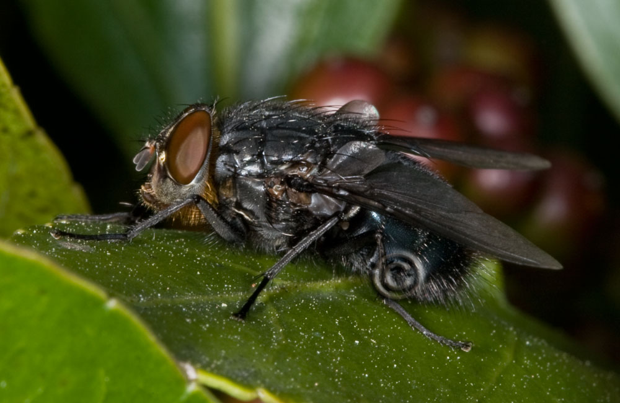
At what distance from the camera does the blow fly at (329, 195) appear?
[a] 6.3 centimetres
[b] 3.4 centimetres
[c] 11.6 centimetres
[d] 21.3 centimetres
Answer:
[b] 3.4 centimetres
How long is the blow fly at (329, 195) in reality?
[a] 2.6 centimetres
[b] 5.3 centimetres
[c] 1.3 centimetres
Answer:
[c] 1.3 centimetres
